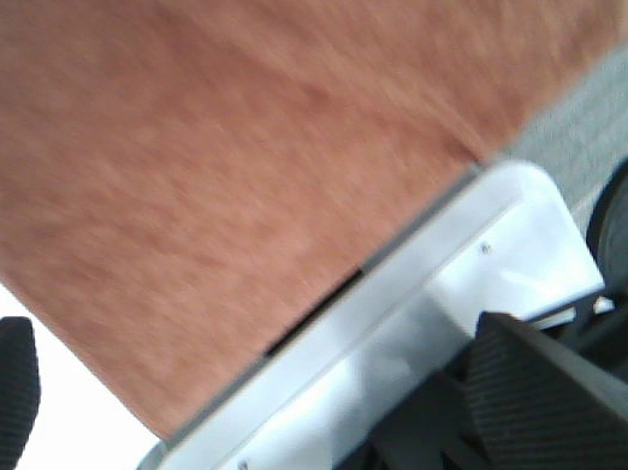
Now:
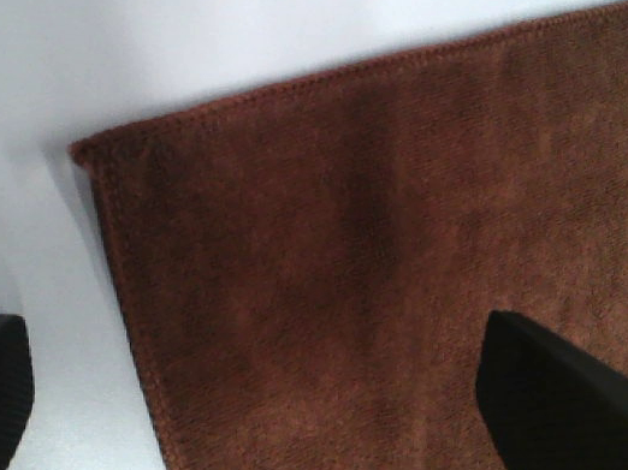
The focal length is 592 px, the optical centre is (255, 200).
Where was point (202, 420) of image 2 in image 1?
out of view
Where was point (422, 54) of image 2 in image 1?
out of view
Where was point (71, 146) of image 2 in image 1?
out of view
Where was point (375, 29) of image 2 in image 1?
out of view
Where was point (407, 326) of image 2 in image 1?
out of view
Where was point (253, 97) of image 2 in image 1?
out of view
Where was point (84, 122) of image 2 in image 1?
out of view
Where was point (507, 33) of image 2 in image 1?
out of view
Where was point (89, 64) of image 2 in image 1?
out of view
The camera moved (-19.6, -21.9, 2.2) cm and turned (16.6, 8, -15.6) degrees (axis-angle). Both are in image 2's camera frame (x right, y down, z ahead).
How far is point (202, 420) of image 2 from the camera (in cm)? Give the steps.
Same point in image 1: out of view, so can't triangulate
Depth ≈ 14.4 cm
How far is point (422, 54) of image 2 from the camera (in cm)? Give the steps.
Same point in image 1: out of view, so can't triangulate
Depth ≈ 15.9 cm
